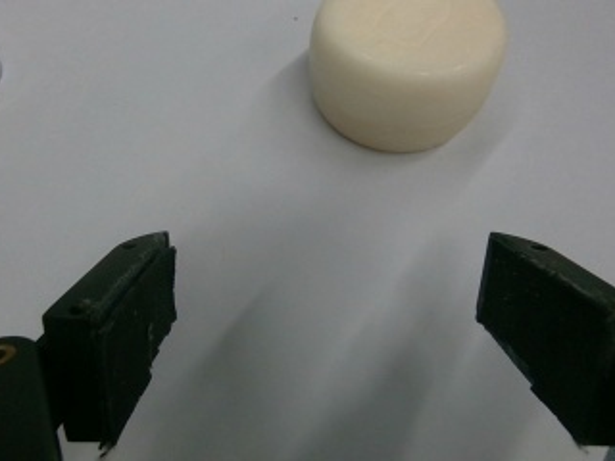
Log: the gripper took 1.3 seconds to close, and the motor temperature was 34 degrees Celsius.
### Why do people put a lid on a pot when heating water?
A lid traps heat, so the water boils sooner.

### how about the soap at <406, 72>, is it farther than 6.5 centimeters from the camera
yep

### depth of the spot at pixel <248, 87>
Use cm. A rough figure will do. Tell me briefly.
Estimated at 18 centimeters.

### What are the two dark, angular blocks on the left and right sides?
The gripper's jaws.

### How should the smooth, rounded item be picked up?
Grip it gently by its sides.

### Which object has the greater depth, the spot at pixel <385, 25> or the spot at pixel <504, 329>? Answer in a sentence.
The spot at pixel <385, 25> is the more distant one.

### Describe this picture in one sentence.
A cream-colored, rounded object sits on a plain pale surface, with two black gripper jaws open in the foreground.

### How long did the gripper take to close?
1.3 seconds

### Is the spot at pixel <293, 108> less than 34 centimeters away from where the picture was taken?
yep

